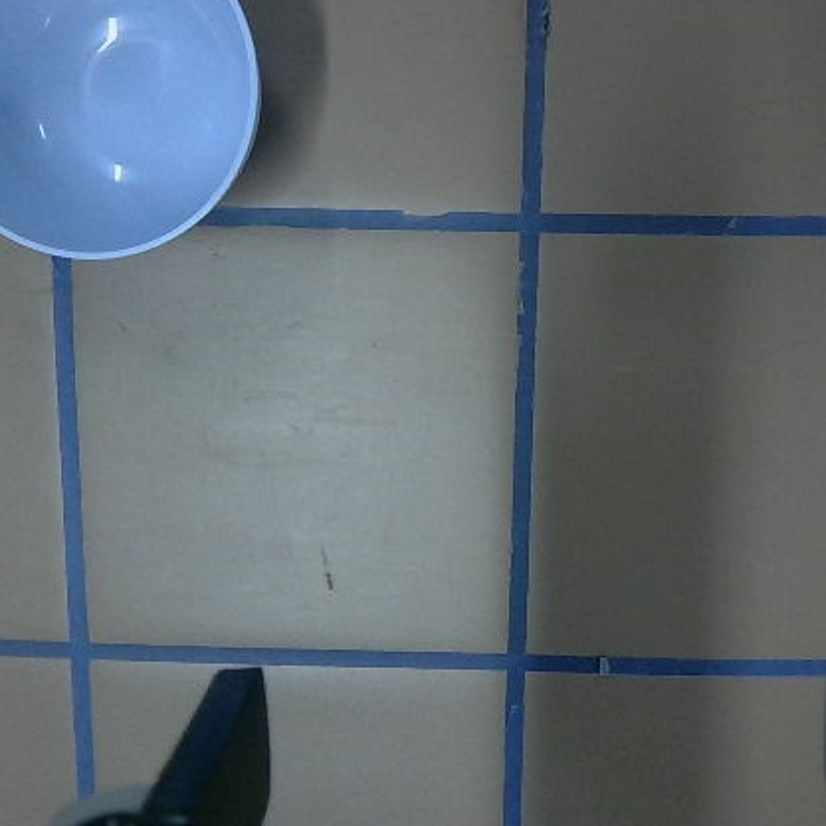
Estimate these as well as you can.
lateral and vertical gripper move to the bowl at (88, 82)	Left 0.20 m / up 0.16 m
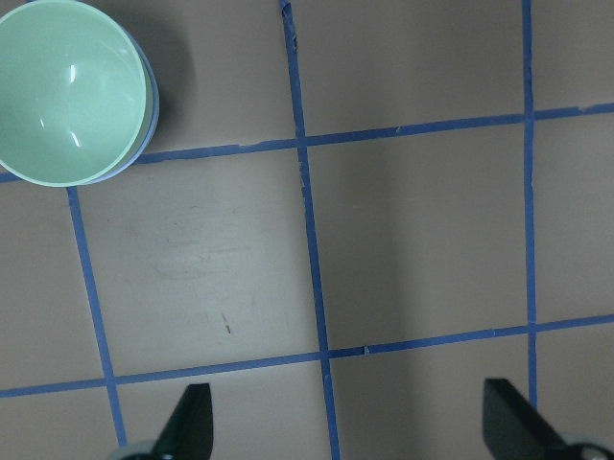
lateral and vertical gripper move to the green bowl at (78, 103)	Left 0.24 m / up 0.15 m
